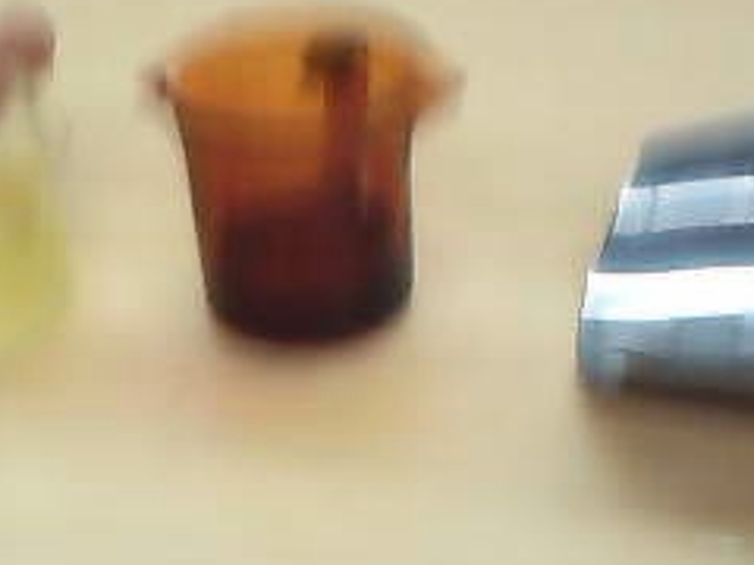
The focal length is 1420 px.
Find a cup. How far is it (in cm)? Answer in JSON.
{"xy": [281, 208], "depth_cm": 30.2}
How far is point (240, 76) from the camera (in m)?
0.327
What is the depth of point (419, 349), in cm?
32.0
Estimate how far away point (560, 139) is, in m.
0.387
